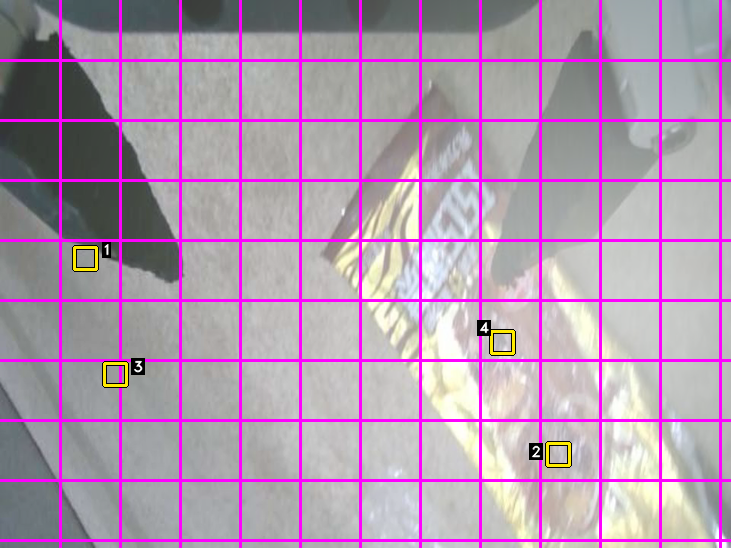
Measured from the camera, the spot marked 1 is 13 inches away.
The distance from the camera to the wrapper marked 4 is 6 inches.
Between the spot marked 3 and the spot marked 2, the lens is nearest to the spot marked 2.
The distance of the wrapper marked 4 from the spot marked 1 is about 14 inches.
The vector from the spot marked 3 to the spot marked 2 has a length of 15 inches.
